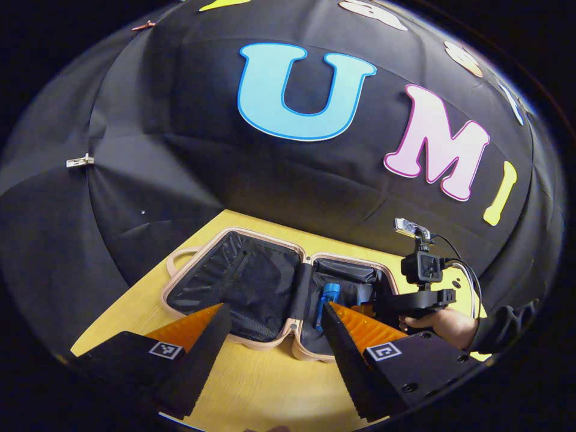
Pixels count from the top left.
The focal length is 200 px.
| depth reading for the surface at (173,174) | 52.1cm |
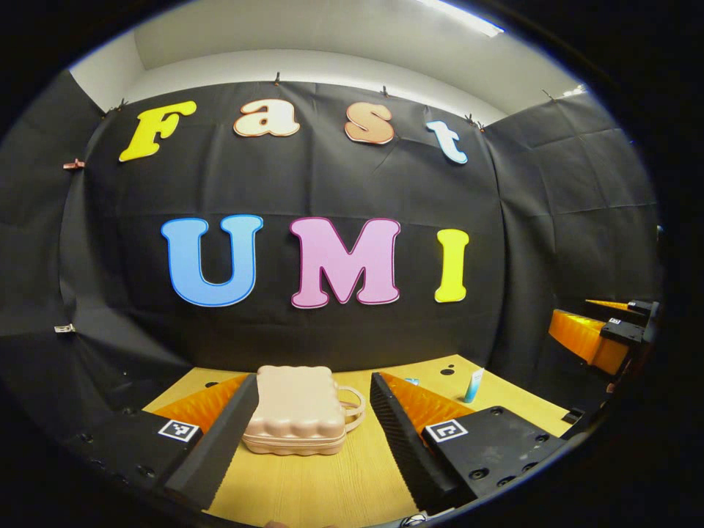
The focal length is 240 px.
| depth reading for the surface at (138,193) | 54.9cm |
